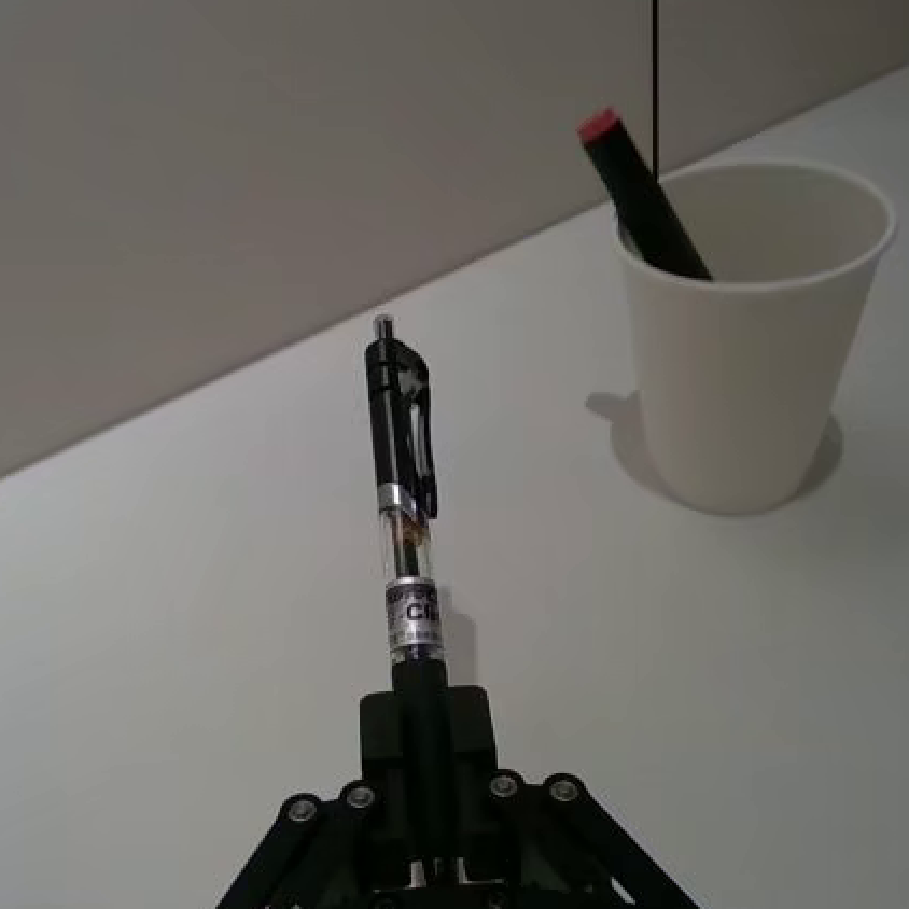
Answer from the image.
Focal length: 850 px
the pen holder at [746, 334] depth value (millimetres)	271
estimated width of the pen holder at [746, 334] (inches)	3.0
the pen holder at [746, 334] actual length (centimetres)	12.1
